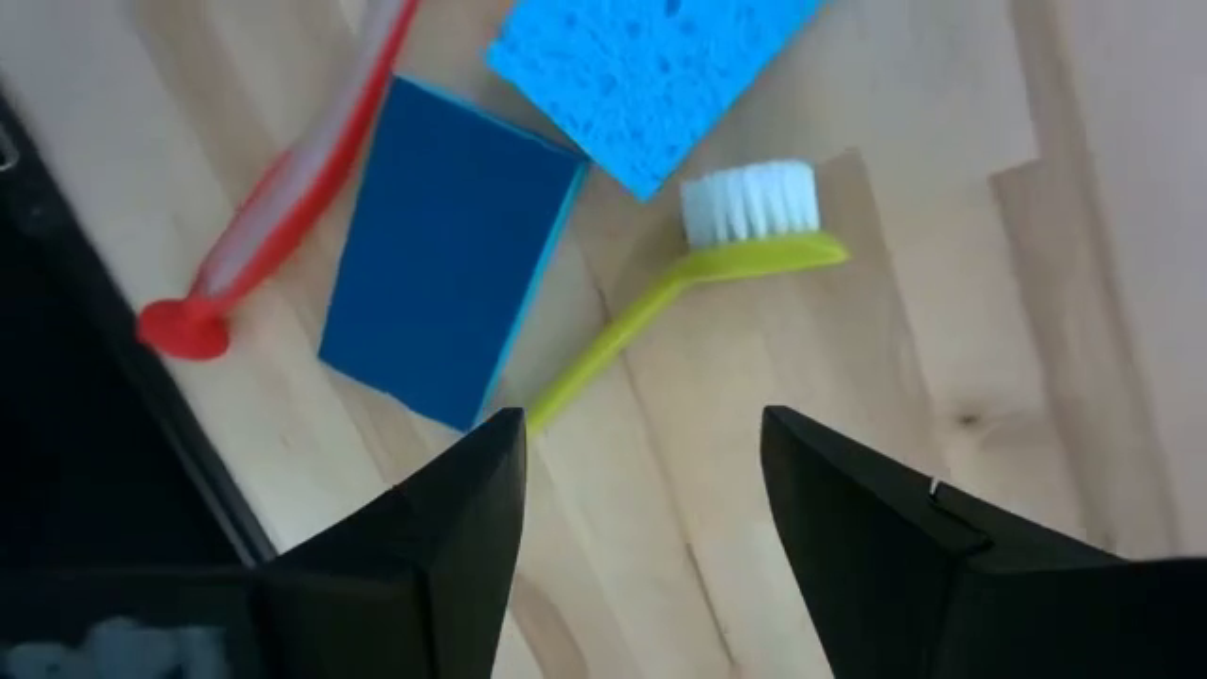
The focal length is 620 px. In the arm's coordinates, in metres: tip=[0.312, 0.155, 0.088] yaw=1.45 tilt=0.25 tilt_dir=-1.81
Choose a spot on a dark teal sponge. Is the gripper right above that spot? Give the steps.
Dark teal sponge: at (447, 266)
Where the gripper would land: (710, 300)
Error right in the picture ~ -0.085 m
Error up in the picture ~ 0.010 m
Picture right, in the arm's axes = (cos(yaw), sin(yaw)) = (cos(1.45), sin(1.45)) = (0.121, 0.993)
Picture up, in the arm's axes = (-sin(yaw), cos(yaw)) = (-0.993, 0.121)
Move = error right * picture right + error up * picture up = -0.085 * (0.121, 0.993) + 0.010 * (-0.993, 0.121) = (-0.020, -0.083) m
New position = tip + move = (0.312, 0.155) + (-0.020, -0.083) = (0.292, 0.072) m
Length of the move = sqrt((-0.020)**2 + (-0.083)**2) = 0.085 m
Lined up (within 0.02 m)? 0.085 >= 0.02, so no
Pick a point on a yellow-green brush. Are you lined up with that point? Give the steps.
Yellow-green brush: at (655, 306)
Where the gripper would land: (710, 300)
Error right in the picture ~ -0.015 m
Error up in the picture ~ 0.003 m
Picture right, in the arm's axes = (cos(yaw), sin(yaw)) = (cos(1.45), sin(1.45)) = (0.121, 0.993)
Picture up, in the arm's axes = (-sin(yaw), cos(yaw)) = (-0.993, 0.121)
Move = error right * picture right + error up * picture up = -0.015 * (0.121, 0.993) + 0.003 * (-0.993, 0.121) = (-0.005, -0.015) m
New position = tip + move = (0.312, 0.155) + (-0.005, -0.015) = (0.307, 0.140) m
Length of the move = sqrt((-0.005)**2 + (-0.015)**2) = 0.016 m
Lined up (within 0.02 m)? 0.016 < 0.02, so yes
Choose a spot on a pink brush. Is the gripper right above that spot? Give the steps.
Pink brush: at (285, 197)
Where the gripper would land: (710, 300)
Error right in the picture ~ -0.133 m
Error up in the picture ~ 0.032 m
Picture right, in the arm's axes = (cos(yaw), sin(yaw)) = (cos(1.45), sin(1.45)) = (0.121, 0.993)
Picture up, in the arm's axes = (-sin(yaw), cos(yaw)) = (-0.993, 0.121)
Move = error right * picture right + error up * picture up = -0.133 * (0.121, 0.993) + 0.032 * (-0.993, 0.121) = (-0.048, -0.128) m
New position = tip + move = (0.312, 0.155) + (-0.048, -0.128) = (0.264, 0.027) m
Length of the move = sqrt((-0.048)**2 + (-0.128)**2) = 0.137 m
Lined up (within 0.02 m)? 0.137 >= 0.02, so no
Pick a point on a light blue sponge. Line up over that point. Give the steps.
Light blue sponge: at (642, 66)
Where the gripper would land: (710, 300)
Error right in the picture ~ -0.021 m
Error up in the picture ~ 0.069 m
Picture right, in the arm's axes = (cos(yaw), sin(yaw)) = (cos(1.45), sin(1.45)) = (0.121, 0.993)
Picture up, in the arm's axes = (-sin(yaw), cos(yaw)) = (-0.993, 0.121)
Move = error right * picture right + error up * picture up = -0.021 * (0.121, 0.993) + 0.069 * (-0.993, 0.121) = (-0.071, -0.013) m
New position = tip + move = (0.312, 0.155) + (-0.071, -0.013) = (0.241, 0.142) m
Length of the move = sqrt((-0.071)**2 + (-0.013)**2) = 0.072 m
Lined up before the move (within 0.02 m)? 0.072 >= 0.02, so no
